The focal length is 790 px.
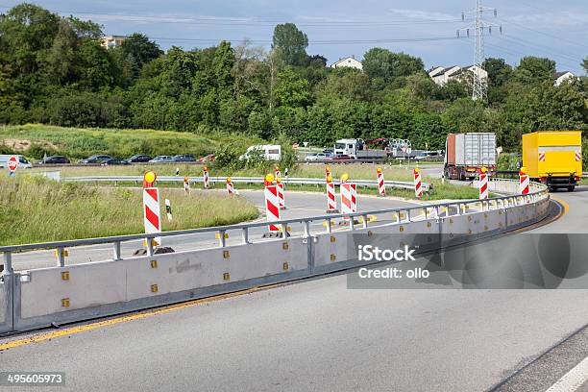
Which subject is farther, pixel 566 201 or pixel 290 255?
pixel 566 201

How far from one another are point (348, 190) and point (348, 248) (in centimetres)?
546

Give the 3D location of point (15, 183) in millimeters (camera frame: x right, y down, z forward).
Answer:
(-9070, -423, 25688)

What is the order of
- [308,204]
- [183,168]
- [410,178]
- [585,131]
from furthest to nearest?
[585,131]
[183,168]
[410,178]
[308,204]

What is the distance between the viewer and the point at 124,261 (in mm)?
9906

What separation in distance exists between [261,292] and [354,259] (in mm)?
3230

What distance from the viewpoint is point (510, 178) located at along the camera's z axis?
57.0 m

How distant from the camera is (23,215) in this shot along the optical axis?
71.9 feet

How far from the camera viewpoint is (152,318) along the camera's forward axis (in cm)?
959

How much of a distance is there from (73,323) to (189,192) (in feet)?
92.3

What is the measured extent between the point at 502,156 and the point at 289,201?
3744cm

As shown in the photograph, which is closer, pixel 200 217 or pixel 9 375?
pixel 9 375

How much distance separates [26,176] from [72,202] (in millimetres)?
4098

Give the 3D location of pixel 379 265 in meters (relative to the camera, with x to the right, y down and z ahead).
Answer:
(1.55, 1.27, 14.37)

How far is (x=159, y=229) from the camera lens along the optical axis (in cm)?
1408

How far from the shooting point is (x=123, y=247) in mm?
19188

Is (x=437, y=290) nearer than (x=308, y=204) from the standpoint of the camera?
Yes

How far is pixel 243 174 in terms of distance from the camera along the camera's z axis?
5281cm

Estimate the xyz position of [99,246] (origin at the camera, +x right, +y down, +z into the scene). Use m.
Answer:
(-5.11, 1.33, 20.70)

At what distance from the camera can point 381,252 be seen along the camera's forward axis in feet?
49.3

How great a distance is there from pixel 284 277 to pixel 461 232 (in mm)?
7298

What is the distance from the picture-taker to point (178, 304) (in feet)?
34.7

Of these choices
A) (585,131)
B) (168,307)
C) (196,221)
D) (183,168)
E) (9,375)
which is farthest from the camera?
(585,131)
